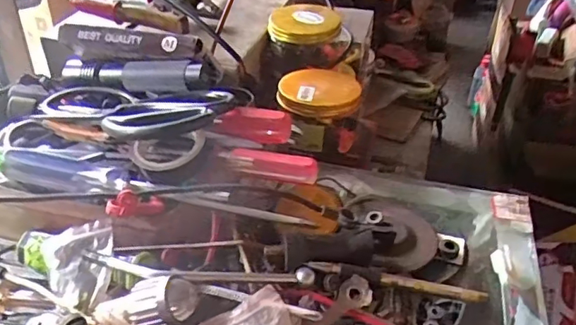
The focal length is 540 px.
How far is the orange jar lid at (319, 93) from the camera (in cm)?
52.7
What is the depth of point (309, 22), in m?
0.594
